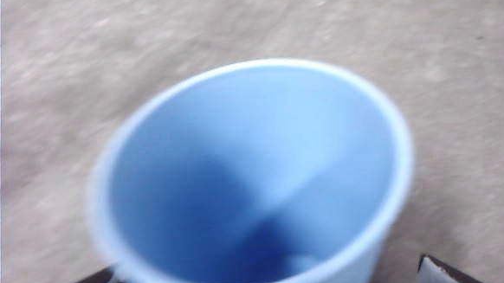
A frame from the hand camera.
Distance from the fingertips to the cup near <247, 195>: 1.1 inches.
